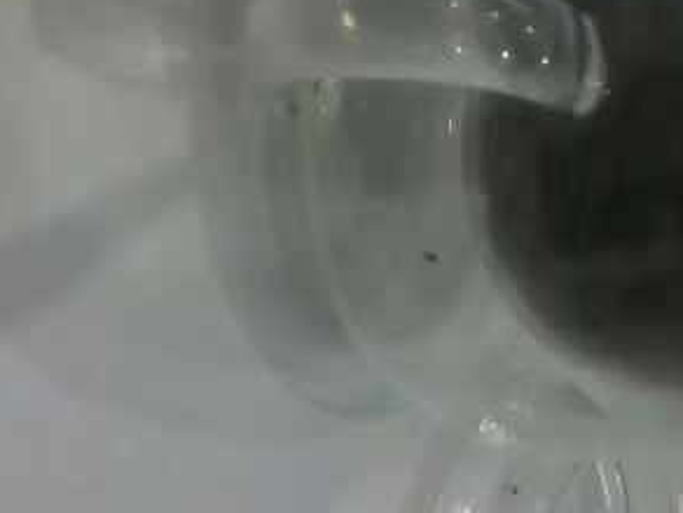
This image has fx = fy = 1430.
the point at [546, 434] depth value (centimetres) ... 32.0
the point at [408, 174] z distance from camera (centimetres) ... 24.1
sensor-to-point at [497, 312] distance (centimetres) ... 22.5
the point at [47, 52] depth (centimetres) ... 20.0
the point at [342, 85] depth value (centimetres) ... 23.1
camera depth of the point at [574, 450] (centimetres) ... 33.3
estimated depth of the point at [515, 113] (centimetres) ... 20.2
